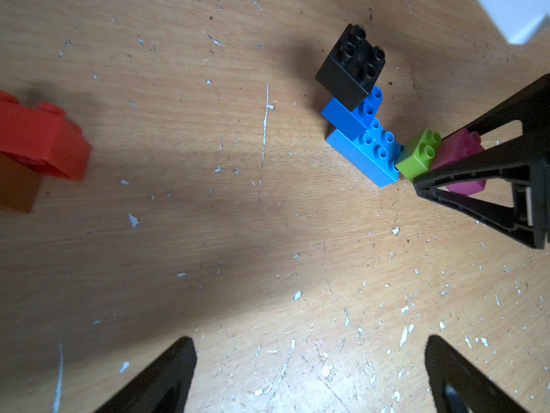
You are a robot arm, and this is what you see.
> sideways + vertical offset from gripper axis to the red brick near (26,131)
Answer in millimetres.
Left by 115 millimetres and up by 72 millimetres
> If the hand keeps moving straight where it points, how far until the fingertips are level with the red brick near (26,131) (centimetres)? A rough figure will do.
4 centimetres
